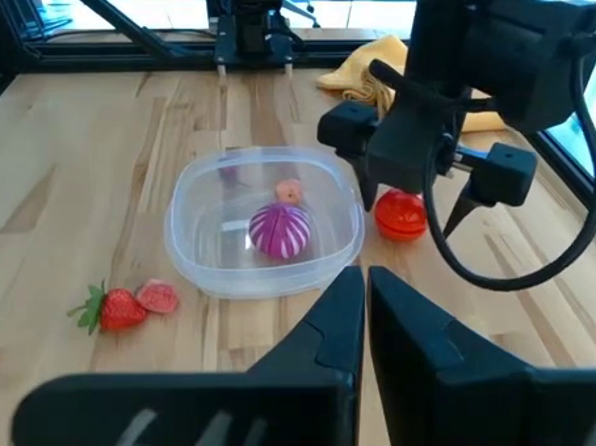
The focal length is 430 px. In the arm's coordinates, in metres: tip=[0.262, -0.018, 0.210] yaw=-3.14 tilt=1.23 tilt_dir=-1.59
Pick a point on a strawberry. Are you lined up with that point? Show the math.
Strawberry: at (110, 307)
Going straight down, the gripper lands: below the picture
Error right in the picture ~ -0.172 m
Error up in the picture ~ 0.132 m
Picture right, in the arm's axes = (cos(yaw), sin(yaw)) = (cos(-3.14), sin(-3.14)) = (-1.000, -0.002)
Picture up, in the arm's axes = (-sin(yaw), cos(yaw)) = (0.002, -1.000)
Move = error right * picture right + error up * picture up = -0.172 * (-1.000, -0.002) + 0.132 * (0.002, -1.000) = (0.172, -0.132) m
Target = tip + move = (0.262, -0.018) + (0.172, -0.132) = (0.434, -0.150) m
Distance to move = sqrt(0.172**2 + (-0.132)**2) = 0.217 m
Lined up (within 0.02 m)? 0.217 >= 0.02, so no
